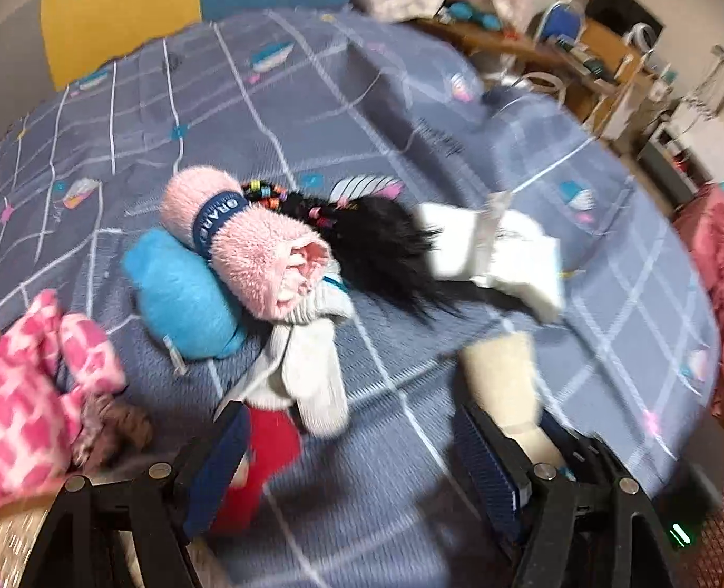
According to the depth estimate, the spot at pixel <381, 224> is 21 cm from the camera.
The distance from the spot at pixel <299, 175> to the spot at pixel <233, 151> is 9 cm.
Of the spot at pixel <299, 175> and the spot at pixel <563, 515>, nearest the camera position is the spot at pixel <563, 515>.
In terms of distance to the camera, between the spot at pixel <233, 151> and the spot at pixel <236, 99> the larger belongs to the spot at pixel <236, 99>.
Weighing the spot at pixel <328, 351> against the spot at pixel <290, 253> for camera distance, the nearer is the spot at pixel <290, 253>.
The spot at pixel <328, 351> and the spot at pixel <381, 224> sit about 9 cm from each other.
